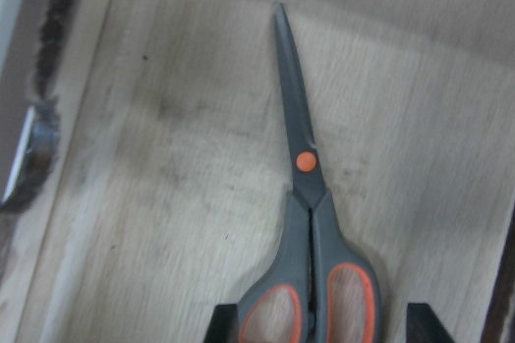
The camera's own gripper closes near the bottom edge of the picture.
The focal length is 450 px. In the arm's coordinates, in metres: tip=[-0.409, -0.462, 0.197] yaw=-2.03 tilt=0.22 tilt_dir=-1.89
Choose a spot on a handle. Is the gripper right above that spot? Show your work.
Handle: at (334, 257)
Spot straight below the gripper: (279, 267)
Error right in the image: about 0.027 m
Error up in the image: about 0.003 m
Image right, in the arm's axes = (cos(yaw), sin(yaw)) = (cos(-2.03), sin(-2.03)) = (-0.443, -0.896)
Image up, in the arm's axes = (-sin(yaw), cos(yaw)) = (0.896, -0.443)
Move = error right * image right + error up * image up = 0.027 * (-0.443, -0.896) + 0.003 * (0.896, -0.443) = (-0.009, -0.026) m
Goal = tip + move = (-0.409, -0.462) + (-0.009, -0.026) = (-0.418, -0.488) m
Distance to move = sqrt((-0.009)^2 + (-0.026)^2) = 0.028 m
Lined up (within 0.02 m)? 0.028 >= 0.02, so no
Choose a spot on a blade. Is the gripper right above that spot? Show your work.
Blade: at (310, 187)
Spot straight below the gripper: (279, 267)
Error right in the image: about 0.016 m
Error up in the image: about 0.039 m
Image right, in the arm's axes = (cos(yaw), sin(yaw)) = (cos(-2.03), sin(-2.03)) = (-0.443, -0.896)
Image up, in the arm's axes = (-sin(yaw), cos(yaw)) = (0.896, -0.443)
Move = error right * image right + error up * image up = 0.016 * (-0.443, -0.896) + 0.039 * (0.896, -0.443) = (0.028, -0.032) m
Goal = tip + move = (-0.409, -0.462) + (0.028, -0.032) = (-0.381, -0.494) m
Distance to move = sqrt(0.028^2 + (-0.032)^2) = 0.043 m
Lined up (within 0.02 m)? 0.043 >= 0.02, so no
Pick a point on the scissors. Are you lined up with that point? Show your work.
Scissors: at (314, 251)
Spot straight below the gripper: (279, 267)
Error right in the image: about 0.018 m
Error up in the image: about 0.007 m
Image right, in the arm's axes = (cos(yaw), sin(yaw)) = (cos(-2.03), sin(-2.03)) = (-0.443, -0.896)
Image up, in the arm's axes = (-sin(yaw), cos(yaw)) = (0.896, -0.443)
Move = error right * image right + error up * image up = 0.018 * (-0.443, -0.896) + 0.007 * (0.896, -0.443) = (-0.002, -0.019) m
Goal = tip + move = (-0.409, -0.462) + (-0.002, -0.019) = (-0.411, -0.481) m
Distance to move = sqrt((-0.002)^2 + (-0.019)^2) = 0.019 m
Lined up (within 0.02 m)? 0.019 < 0.02, so yes
